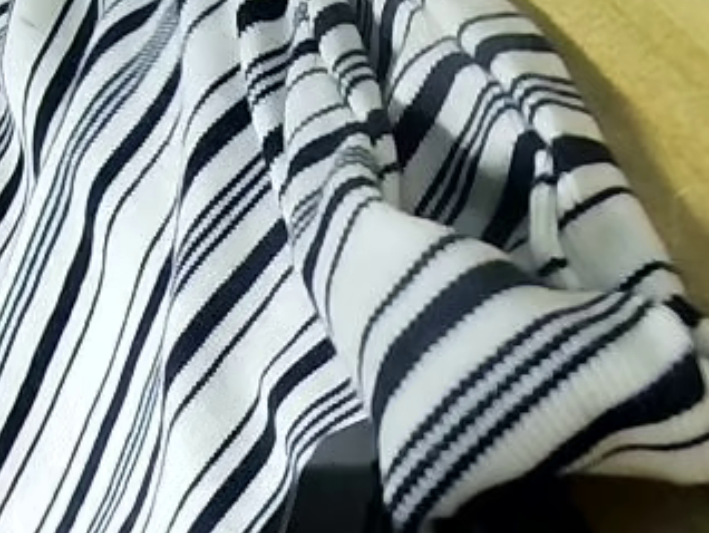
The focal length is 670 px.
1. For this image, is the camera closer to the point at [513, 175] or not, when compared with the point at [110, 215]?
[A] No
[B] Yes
[B]
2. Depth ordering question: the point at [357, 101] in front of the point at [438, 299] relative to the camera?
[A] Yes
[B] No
[B]
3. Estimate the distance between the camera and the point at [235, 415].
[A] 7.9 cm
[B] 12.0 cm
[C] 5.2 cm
[B]
